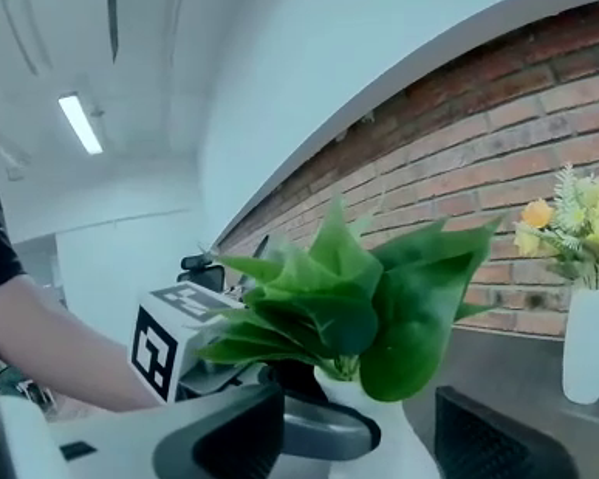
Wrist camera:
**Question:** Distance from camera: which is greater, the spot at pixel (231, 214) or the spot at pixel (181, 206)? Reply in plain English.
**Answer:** Looks like the spot at pixel (181, 206).

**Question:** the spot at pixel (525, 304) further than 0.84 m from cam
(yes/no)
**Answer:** no

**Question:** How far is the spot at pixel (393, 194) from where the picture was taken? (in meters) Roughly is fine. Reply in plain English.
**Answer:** 0.7 m or so.

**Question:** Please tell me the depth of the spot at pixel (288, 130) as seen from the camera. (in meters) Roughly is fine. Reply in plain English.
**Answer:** It's about 0.9 m away.

